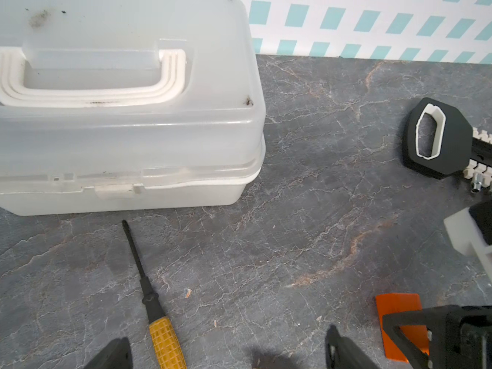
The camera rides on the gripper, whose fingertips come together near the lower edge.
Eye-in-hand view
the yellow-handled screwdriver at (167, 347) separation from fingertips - 14.7 cm.
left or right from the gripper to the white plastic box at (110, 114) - Left.
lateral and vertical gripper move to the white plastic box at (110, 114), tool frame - Left: 7.8 cm / up: 7.0 cm.
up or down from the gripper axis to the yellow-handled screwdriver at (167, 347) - Down.
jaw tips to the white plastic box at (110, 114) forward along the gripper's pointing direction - 11.5 cm.
